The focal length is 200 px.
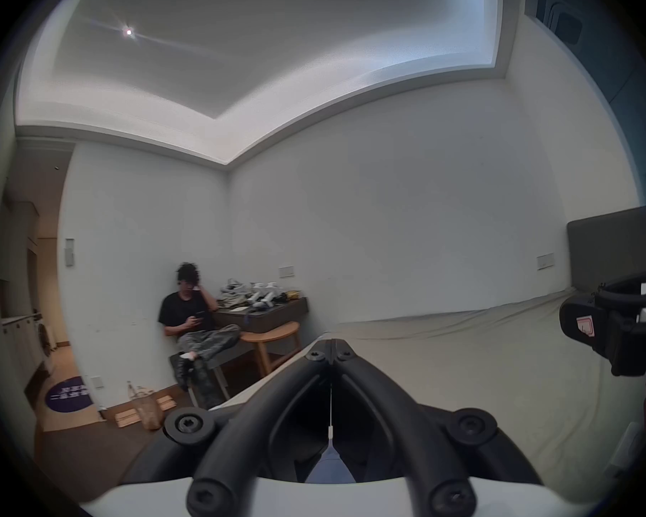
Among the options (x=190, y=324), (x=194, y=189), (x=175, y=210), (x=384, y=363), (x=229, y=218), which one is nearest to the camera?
(x=384, y=363)

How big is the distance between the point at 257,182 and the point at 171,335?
5.796ft

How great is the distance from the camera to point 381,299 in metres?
1.50

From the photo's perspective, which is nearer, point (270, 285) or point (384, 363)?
point (384, 363)

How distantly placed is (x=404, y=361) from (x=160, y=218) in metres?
2.25

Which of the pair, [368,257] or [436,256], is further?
[368,257]

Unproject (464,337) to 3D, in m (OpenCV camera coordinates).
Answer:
(0.752, 0.433, 0.863)

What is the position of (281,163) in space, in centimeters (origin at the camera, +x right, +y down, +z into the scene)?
(-43.4, -96.5, 189.9)

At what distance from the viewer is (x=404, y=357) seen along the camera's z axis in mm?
879

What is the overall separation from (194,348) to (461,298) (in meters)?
1.84

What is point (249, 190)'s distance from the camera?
6.985ft

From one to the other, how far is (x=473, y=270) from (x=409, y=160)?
3.091 feet

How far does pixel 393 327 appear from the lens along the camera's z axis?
1.29 metres

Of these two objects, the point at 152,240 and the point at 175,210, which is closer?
the point at 152,240

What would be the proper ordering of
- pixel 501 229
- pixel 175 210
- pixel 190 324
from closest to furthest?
pixel 501 229 < pixel 190 324 < pixel 175 210

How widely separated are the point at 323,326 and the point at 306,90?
2.28m

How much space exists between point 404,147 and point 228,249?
2.10 metres

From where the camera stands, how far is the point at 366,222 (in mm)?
1525

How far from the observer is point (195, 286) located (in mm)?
1587

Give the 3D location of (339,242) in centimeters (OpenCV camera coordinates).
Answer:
(13.1, -12.7, 164.6)

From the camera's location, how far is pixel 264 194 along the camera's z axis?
2.02 metres

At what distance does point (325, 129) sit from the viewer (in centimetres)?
164.4

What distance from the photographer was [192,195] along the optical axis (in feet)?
6.14
